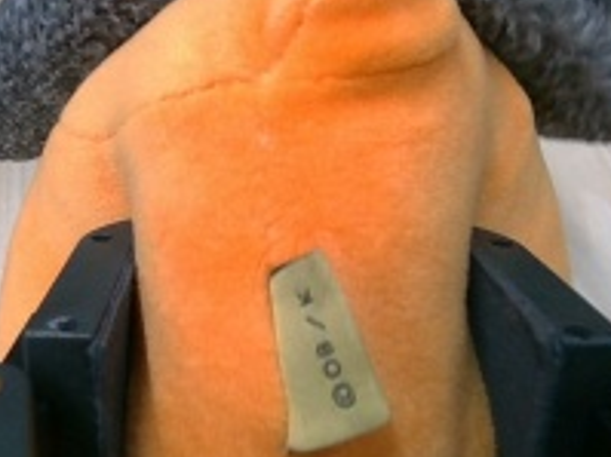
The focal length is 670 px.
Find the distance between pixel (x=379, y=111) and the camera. Estimated at 8.4 cm.
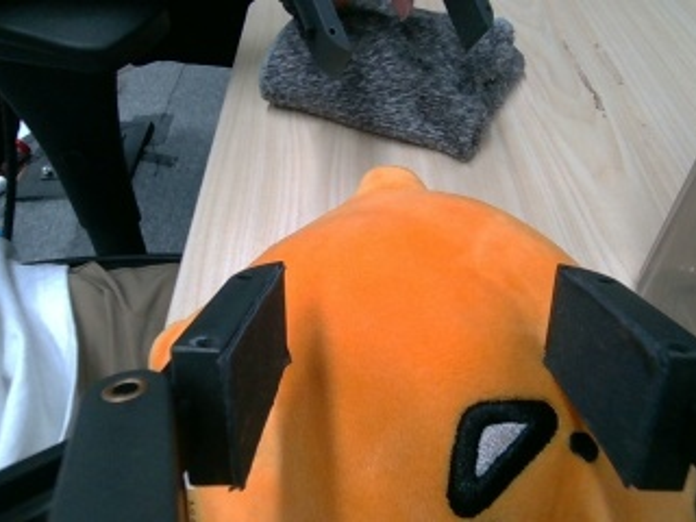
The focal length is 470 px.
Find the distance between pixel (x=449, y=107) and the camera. Estimated at 28.1 cm.
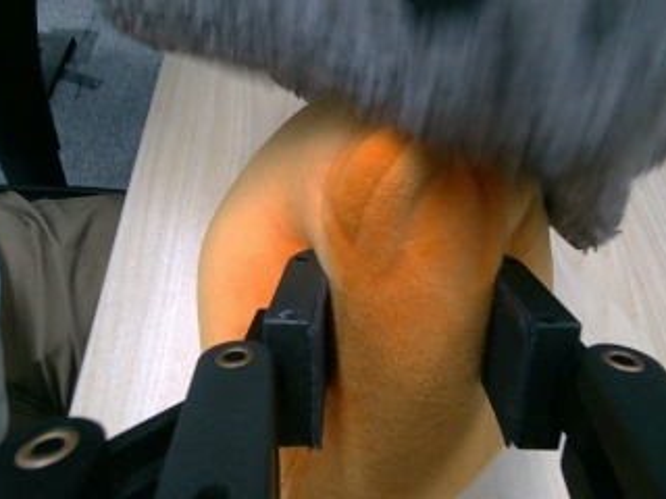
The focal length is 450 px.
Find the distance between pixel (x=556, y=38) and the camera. Estimated at 6.9 cm.
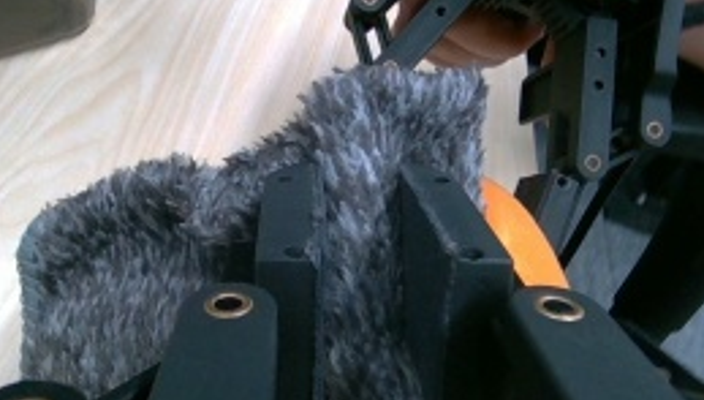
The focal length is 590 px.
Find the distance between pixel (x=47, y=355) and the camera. Estimated at 10.5 cm.
